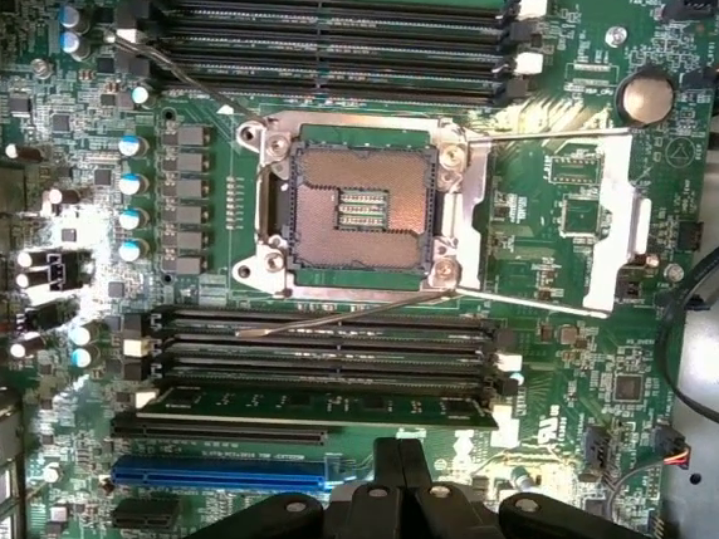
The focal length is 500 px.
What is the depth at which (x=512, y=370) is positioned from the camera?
0.20 meters

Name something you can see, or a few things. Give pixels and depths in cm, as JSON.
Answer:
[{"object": "white end clips", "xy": [505, 362], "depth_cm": 19.5}, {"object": "bare CPU socket", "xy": [360, 202], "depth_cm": 20.4}]

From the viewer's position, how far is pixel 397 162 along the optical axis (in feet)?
0.66

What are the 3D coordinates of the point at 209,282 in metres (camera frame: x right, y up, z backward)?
(-0.063, -0.005, -0.207)

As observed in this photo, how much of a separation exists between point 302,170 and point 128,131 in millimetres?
72

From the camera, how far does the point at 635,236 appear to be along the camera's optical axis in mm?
152

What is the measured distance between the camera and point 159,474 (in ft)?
0.68

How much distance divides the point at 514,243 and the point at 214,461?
16.1 cm

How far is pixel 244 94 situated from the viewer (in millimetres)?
199

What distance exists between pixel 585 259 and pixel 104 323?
0.676ft

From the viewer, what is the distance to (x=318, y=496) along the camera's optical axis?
0.706 feet

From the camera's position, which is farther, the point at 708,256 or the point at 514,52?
the point at 514,52

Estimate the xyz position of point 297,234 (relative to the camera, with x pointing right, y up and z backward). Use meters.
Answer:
(-0.025, 0.014, -0.203)

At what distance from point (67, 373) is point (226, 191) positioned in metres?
0.10

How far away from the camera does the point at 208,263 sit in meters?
0.21

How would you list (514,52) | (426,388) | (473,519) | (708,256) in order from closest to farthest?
(473,519), (708,256), (514,52), (426,388)

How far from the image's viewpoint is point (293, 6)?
0.19 metres

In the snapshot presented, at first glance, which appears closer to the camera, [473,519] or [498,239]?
[473,519]
